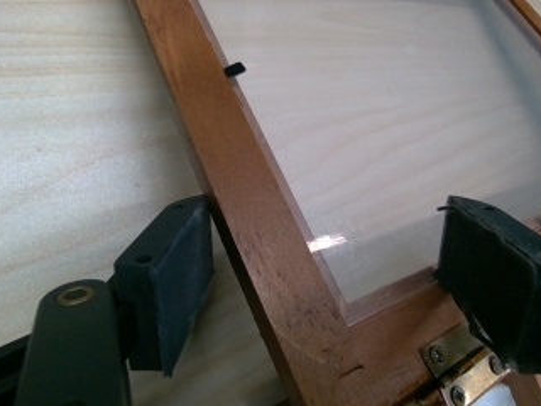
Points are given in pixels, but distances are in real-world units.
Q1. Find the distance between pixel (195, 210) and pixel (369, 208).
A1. Just about 0.091 metres.

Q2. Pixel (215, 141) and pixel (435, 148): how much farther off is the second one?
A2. 0.091 metres.

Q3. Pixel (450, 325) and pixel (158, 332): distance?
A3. 0.063 metres

